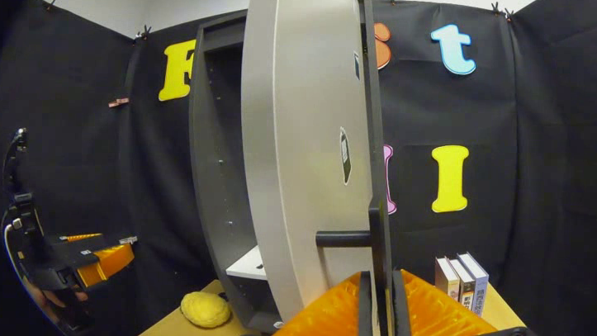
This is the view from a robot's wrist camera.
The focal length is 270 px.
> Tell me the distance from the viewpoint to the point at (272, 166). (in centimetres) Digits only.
11.1
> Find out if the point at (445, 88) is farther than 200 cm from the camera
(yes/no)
No.
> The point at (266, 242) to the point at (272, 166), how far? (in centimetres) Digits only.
4.0
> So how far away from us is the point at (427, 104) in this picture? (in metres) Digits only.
0.898
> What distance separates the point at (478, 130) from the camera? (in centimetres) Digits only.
86.6
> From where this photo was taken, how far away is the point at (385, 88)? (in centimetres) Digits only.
91.5
